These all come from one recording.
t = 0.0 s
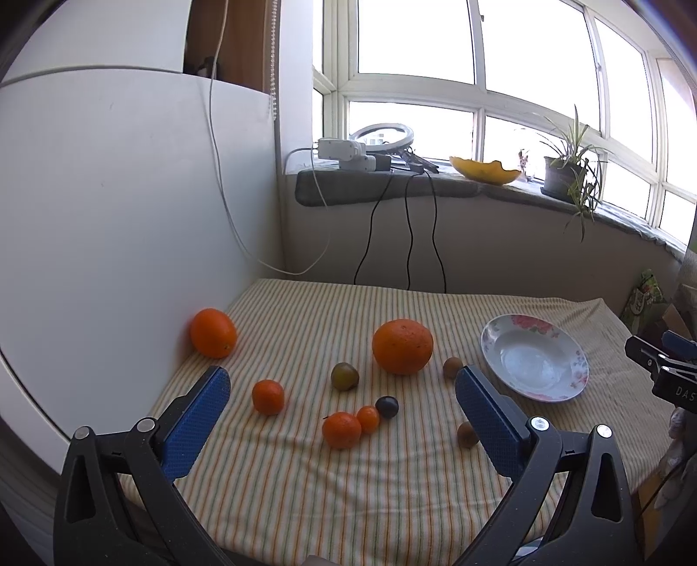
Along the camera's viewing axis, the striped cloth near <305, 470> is 200 millimetres out.
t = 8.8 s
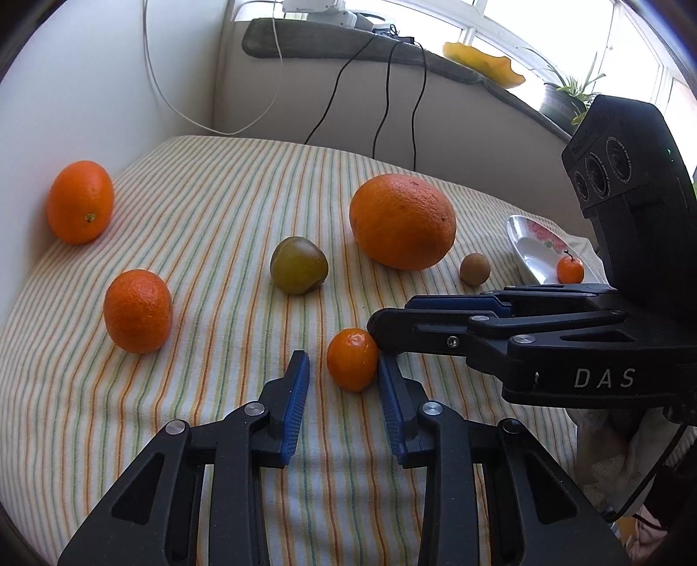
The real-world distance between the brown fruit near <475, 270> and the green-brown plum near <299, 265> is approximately 129 millimetres.
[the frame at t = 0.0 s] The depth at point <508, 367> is 297 millimetres.
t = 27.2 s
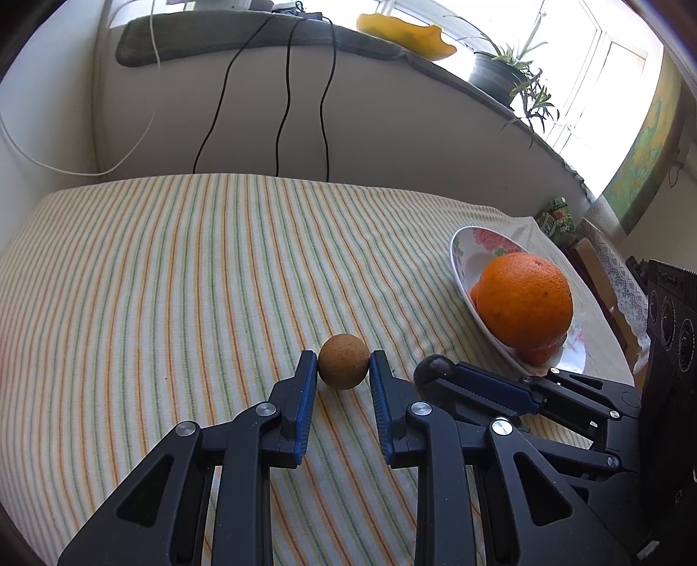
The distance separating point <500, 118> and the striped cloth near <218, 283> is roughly 601 millimetres.
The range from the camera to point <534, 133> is 446 millimetres.
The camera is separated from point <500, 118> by 407 millimetres.
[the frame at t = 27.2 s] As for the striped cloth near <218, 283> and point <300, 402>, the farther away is the striped cloth near <218, 283>.
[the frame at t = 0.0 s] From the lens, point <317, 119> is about 1016 millimetres away.
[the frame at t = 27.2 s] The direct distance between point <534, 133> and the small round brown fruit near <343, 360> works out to 710 millimetres.
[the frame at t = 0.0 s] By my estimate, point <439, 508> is 158 millimetres from the camera.
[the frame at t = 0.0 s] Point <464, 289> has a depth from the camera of 632 millimetres.
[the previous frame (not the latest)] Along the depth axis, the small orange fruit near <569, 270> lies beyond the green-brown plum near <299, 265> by 80 millimetres.
